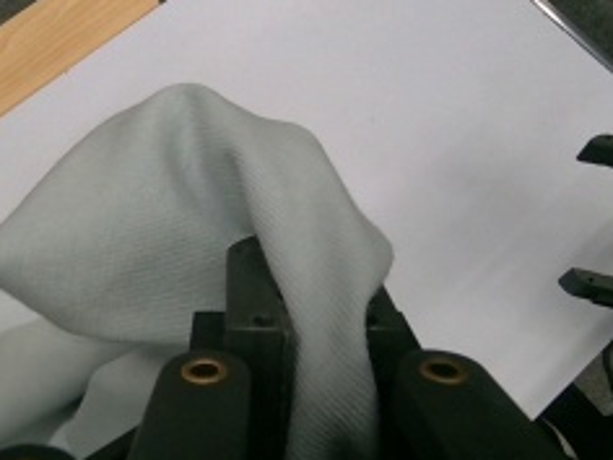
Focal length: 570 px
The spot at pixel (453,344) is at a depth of 0.484m.
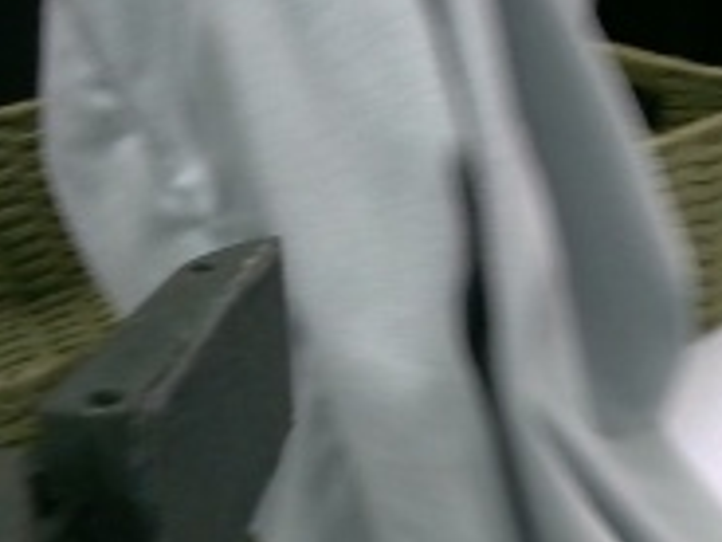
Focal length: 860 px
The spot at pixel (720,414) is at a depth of 0.363m.
